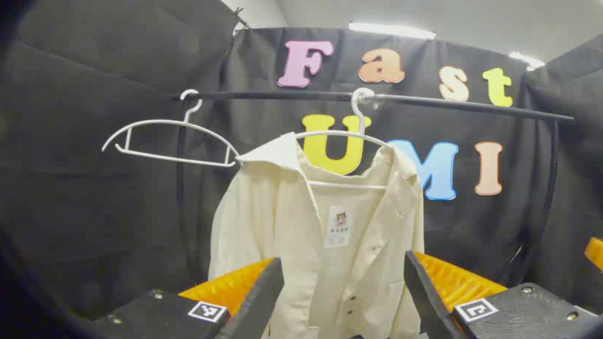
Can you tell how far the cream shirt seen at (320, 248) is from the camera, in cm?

Approx. 32.0 cm

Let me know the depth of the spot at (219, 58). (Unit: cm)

Approx. 136.5 cm

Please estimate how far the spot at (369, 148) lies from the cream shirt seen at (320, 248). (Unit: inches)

Approx. 35.2 in

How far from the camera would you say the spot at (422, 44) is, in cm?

Approx. 107.3 cm

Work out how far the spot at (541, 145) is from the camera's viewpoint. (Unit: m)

Approx. 0.673 m

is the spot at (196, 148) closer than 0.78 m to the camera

No

